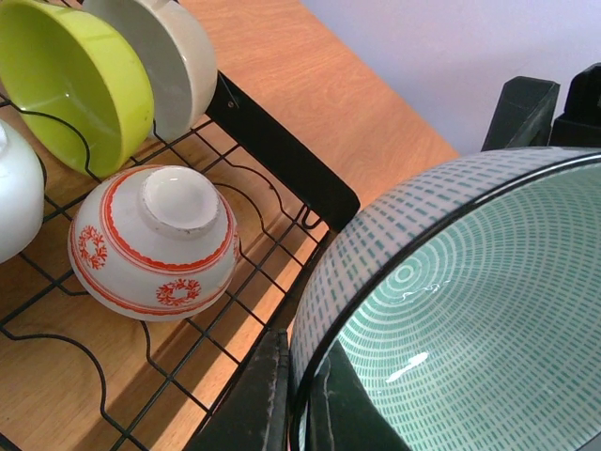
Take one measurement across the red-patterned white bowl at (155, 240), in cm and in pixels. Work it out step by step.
Physical size ≈ 10.6 cm
Edges: (68, 243), (238, 243)
Size in pixels = 238 - 68 = 170 px
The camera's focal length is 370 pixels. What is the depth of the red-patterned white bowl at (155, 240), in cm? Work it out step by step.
Distance from the camera = focal length · physical size / size in pixels = 370 · 10.6 / 170 = 23.1 cm
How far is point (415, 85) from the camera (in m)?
0.737
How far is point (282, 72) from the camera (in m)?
0.532
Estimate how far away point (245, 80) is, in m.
0.474
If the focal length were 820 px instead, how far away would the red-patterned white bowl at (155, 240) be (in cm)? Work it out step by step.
Distance from the camera = focal length · physical size / size in pixels = 820 · 10.6 / 170 = 51.1 cm
